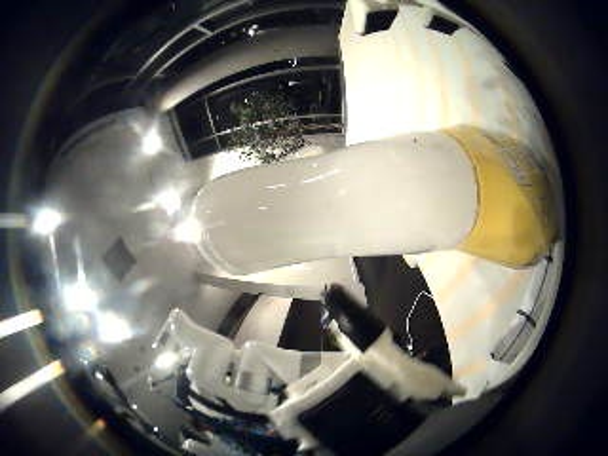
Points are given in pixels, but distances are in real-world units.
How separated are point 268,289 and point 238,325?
1.923m

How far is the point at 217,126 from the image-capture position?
230.2 centimetres

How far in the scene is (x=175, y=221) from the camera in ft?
8.414

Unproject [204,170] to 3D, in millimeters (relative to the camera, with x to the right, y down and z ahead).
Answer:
(-2219, -1219, 2775)

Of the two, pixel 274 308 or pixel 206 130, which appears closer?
pixel 206 130

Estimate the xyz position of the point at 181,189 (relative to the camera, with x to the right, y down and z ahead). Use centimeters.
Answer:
(-273.6, -78.8, 262.6)

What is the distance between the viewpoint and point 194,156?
2670 mm

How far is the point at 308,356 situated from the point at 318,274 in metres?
2.841

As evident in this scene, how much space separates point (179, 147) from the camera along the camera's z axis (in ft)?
7.673

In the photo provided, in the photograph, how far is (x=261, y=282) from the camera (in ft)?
9.873

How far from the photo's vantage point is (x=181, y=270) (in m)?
2.704

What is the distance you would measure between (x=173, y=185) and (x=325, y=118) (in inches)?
130.51

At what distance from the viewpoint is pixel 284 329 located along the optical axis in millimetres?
3414

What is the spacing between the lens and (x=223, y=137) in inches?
96.80

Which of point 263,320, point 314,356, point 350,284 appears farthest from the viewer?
point 263,320

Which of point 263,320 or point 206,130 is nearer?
point 206,130

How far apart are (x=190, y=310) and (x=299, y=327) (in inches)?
116.66

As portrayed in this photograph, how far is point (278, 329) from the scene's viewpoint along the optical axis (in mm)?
3421

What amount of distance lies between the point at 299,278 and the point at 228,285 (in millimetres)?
1865

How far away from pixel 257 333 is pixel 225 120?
5.231m

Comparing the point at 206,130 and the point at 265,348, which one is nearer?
the point at 265,348

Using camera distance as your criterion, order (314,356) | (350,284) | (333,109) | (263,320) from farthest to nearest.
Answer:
(263,320)
(350,284)
(333,109)
(314,356)

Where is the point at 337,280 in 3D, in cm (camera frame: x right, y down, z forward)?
(70.6, 114.0, 276.4)
